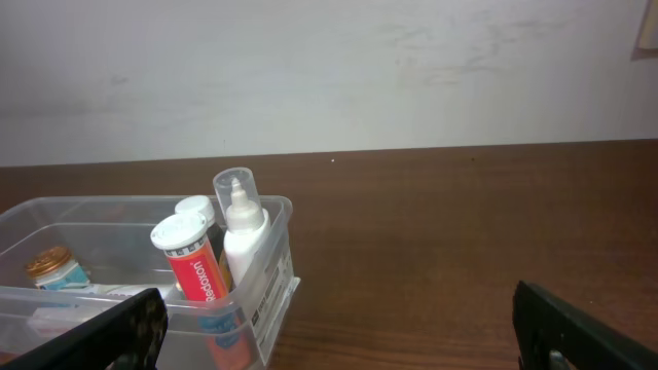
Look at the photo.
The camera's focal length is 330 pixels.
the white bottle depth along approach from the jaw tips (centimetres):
15.5
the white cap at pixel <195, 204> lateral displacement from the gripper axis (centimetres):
left by 11.1
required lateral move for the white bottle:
left
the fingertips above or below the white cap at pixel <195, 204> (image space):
below
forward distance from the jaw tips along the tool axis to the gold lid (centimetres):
21.6
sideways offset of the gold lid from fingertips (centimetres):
left by 29.7
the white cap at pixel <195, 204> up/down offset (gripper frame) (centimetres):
down by 6.2
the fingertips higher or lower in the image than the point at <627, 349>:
higher
